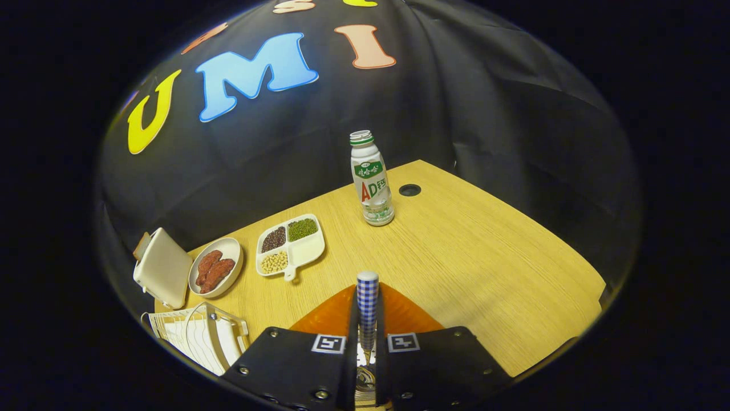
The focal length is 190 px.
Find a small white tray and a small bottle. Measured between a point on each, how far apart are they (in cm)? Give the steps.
Small white tray: pixel (305, 249), depth ≈ 32.3 cm
Small bottle: pixel (366, 158), depth ≈ 26.9 cm
Gap across the image ≈ 20.3 cm
Depth gap = 32.3 - 26.9 = 5.4 cm
Total distance = √(gap across the image² + depth gap²) = √(20.3² + 5.4²) = 21.0 cm
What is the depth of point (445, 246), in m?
0.282
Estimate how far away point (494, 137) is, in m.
0.507
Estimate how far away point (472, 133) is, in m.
0.562
